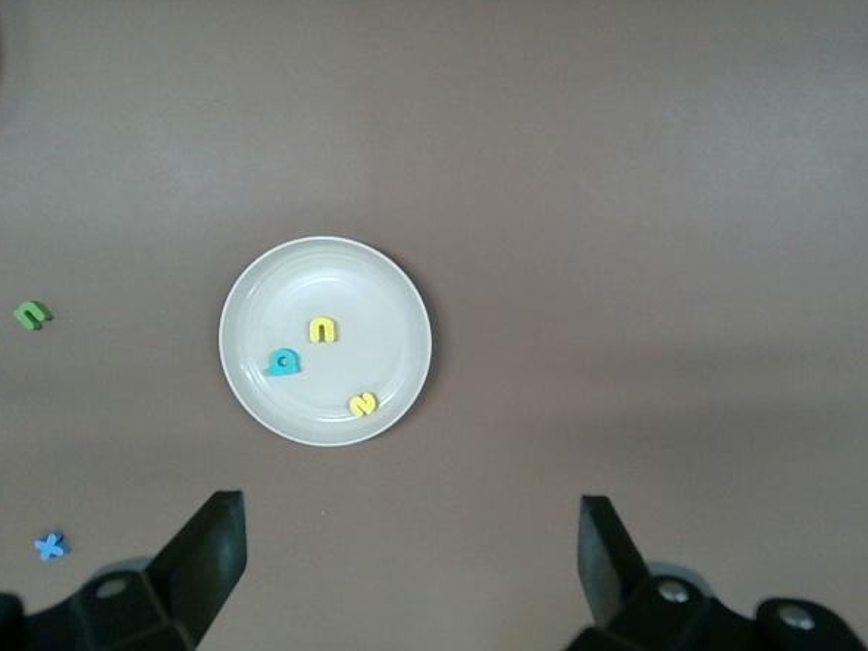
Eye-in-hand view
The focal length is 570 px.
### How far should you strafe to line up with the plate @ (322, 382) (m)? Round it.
0.11 metres to the left

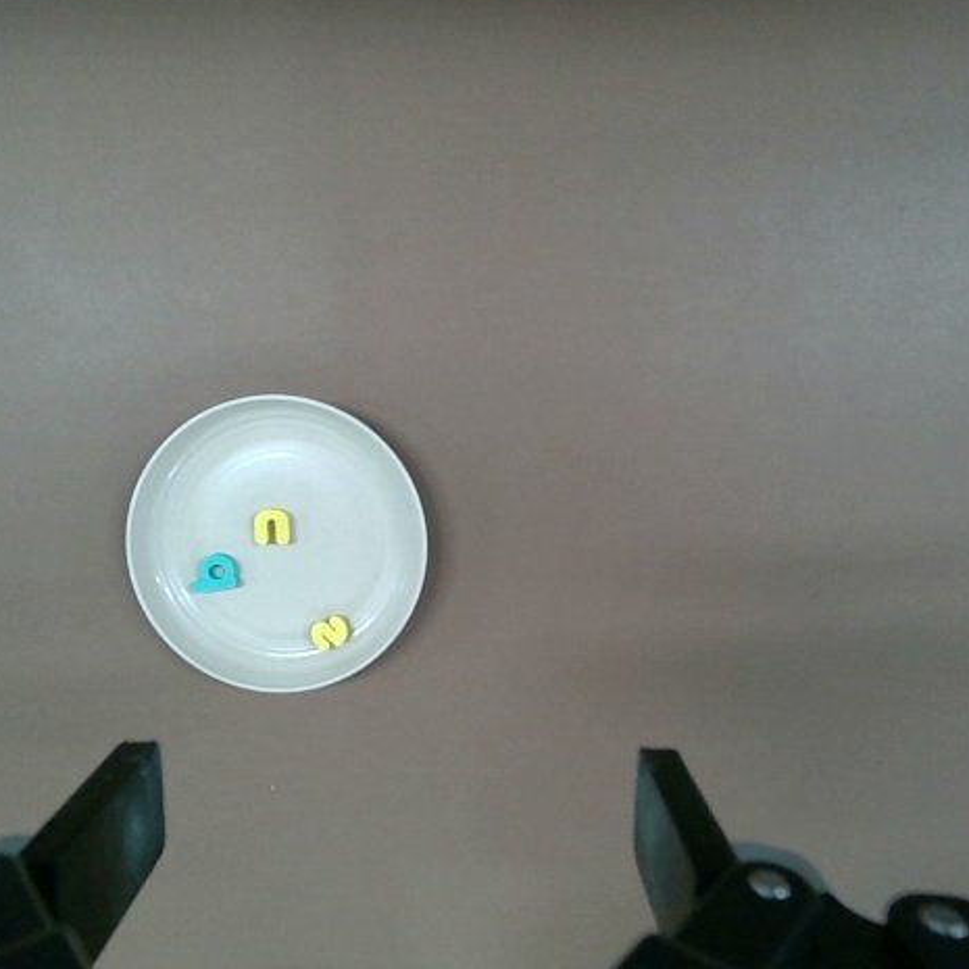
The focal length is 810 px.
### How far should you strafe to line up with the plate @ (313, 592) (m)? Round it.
0.09 metres to the left

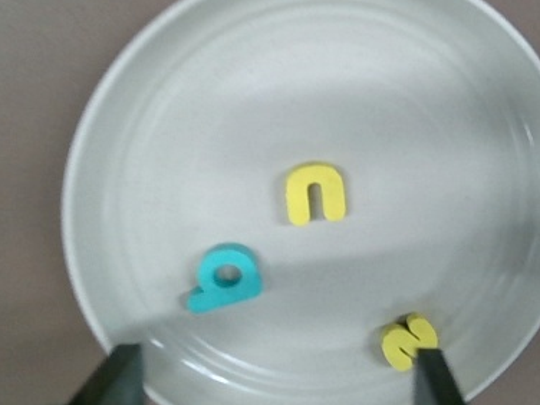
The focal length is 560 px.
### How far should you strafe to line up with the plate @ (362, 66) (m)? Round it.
0.03 metres to the right

